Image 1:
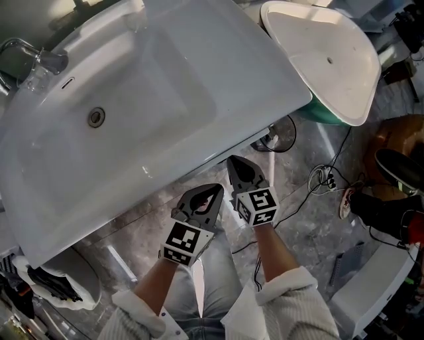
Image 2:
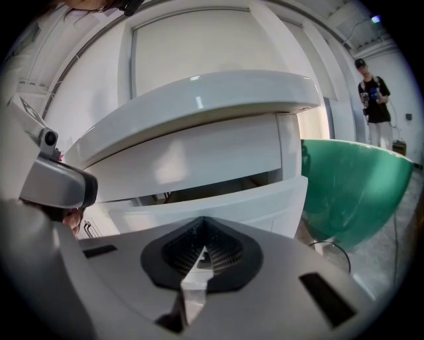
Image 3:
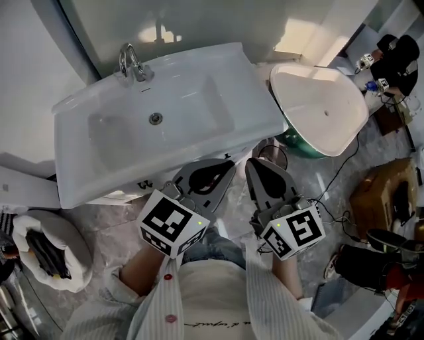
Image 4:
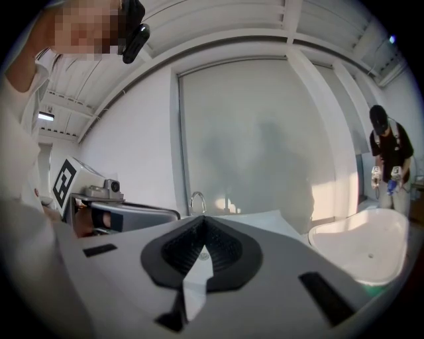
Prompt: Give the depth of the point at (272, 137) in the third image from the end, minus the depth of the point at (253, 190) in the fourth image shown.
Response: -62.3 cm

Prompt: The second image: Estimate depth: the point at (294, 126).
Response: ~12.2 cm

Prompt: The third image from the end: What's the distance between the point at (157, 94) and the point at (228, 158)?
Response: ~11.1 cm

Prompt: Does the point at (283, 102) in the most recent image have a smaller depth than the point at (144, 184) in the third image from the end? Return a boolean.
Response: False

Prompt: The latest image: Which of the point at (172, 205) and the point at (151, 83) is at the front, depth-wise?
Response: The point at (172, 205)

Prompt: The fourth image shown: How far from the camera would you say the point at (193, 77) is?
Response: ~95.3 cm

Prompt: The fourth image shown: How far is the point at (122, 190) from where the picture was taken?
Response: ~91.1 cm

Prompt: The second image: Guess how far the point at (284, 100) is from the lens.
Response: ~7.9 cm

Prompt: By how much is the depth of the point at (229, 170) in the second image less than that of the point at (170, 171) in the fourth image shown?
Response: 62.3 cm

